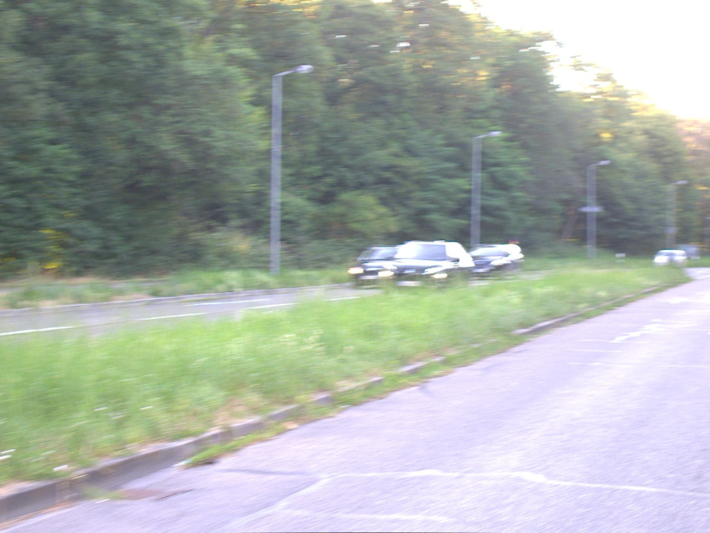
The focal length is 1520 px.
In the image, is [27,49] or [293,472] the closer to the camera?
[293,472]

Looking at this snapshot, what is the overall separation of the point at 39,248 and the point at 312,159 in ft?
109

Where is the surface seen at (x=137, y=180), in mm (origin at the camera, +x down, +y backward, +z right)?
(-2635, -46848, -6688)

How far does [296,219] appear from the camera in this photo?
6598 centimetres

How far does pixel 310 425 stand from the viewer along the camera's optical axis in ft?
43.2

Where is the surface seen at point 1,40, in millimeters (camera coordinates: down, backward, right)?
(-5818, -39368, -9159)

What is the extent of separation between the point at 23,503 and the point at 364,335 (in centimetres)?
939

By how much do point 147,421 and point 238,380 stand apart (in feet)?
8.49

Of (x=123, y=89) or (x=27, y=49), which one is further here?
(x=123, y=89)

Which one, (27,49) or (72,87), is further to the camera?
(72,87)

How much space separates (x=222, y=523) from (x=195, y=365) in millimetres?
4344

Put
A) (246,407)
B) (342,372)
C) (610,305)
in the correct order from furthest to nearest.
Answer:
1. (610,305)
2. (342,372)
3. (246,407)

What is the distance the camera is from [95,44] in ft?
146

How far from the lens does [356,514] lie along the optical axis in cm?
894

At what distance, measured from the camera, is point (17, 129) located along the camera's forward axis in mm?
40847

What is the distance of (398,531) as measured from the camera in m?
8.38

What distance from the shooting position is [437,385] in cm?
1716

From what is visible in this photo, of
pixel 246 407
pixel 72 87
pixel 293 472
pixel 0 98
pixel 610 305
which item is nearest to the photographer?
pixel 293 472

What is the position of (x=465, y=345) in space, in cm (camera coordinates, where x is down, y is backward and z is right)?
(108, -2100, 152)

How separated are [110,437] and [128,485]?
482mm

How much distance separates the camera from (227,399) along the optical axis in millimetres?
12321

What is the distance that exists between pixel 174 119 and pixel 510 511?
129ft

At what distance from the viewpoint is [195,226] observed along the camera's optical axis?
184 ft
